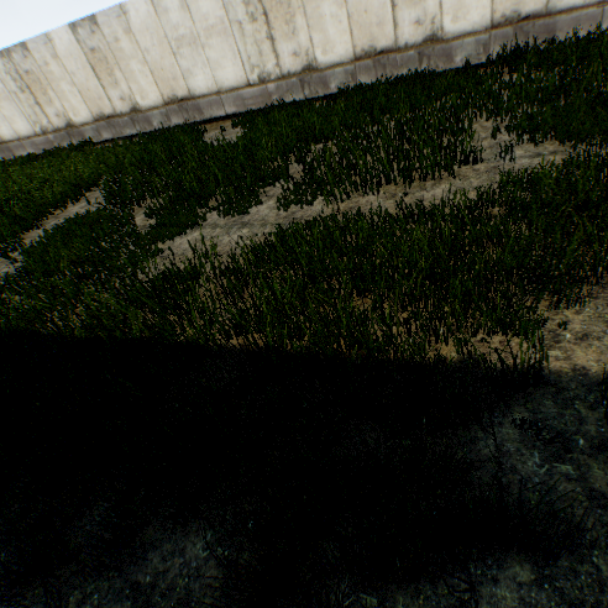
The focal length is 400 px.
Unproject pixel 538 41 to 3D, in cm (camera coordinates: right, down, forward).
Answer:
(594, -657, 994)

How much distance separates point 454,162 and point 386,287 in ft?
11.4

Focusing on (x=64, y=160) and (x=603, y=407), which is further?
(x=64, y=160)

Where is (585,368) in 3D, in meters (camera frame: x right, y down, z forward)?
(2.11, 0.49, 2.78)

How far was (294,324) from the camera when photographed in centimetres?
385

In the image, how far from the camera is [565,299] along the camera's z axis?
3.31 meters

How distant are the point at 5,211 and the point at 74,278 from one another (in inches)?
244

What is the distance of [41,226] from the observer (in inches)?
395

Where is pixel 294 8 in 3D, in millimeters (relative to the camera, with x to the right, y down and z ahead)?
(-181, -8276, 11722)

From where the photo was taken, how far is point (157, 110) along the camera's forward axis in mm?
15518

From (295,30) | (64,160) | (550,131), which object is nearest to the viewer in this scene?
(550,131)

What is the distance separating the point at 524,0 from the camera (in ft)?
31.6

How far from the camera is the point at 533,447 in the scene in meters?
2.44

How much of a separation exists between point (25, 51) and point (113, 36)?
4.32 meters

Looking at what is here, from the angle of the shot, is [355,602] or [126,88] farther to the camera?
[126,88]

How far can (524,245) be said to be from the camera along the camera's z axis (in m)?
3.80

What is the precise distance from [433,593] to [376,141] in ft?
23.5

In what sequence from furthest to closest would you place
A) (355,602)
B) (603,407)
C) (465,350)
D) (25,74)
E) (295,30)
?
(25,74) → (295,30) → (465,350) → (603,407) → (355,602)

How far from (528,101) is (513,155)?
1.84 m

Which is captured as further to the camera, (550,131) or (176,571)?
(550,131)

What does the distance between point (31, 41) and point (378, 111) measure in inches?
558

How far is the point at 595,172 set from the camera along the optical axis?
437 centimetres

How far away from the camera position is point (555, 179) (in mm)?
4434
